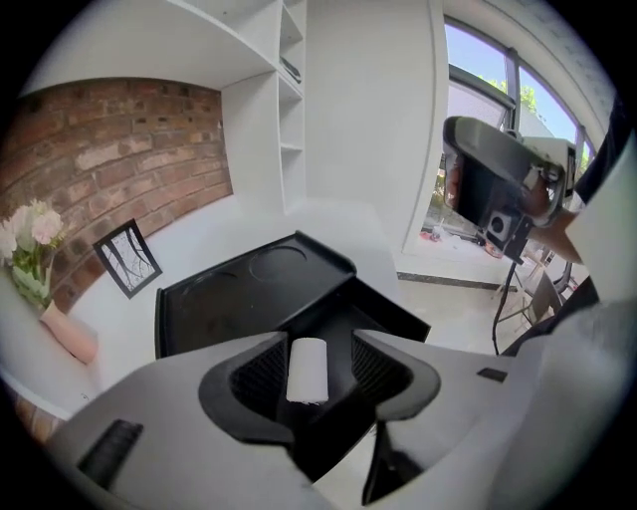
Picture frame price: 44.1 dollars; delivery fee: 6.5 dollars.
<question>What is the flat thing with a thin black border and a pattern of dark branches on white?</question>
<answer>It is a framed picture.</answer>
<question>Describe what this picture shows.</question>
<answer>A gripper holds a small white cylindrical object over a black tray on a white surface, with a brick-patterned wall, flowers and a framed picture to the left and windows to the right.</answer>
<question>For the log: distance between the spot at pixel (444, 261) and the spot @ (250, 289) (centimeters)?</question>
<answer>132.2</answer>
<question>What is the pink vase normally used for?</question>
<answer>Holding flowers</answer>
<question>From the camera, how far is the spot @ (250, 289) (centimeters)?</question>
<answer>16.9</answer>
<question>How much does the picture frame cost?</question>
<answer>The picture frame costs 44.1 dollars.</answer>
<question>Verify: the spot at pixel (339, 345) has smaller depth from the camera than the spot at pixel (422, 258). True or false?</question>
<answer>True</answer>
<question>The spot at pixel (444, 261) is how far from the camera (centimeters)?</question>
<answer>97.1</answer>
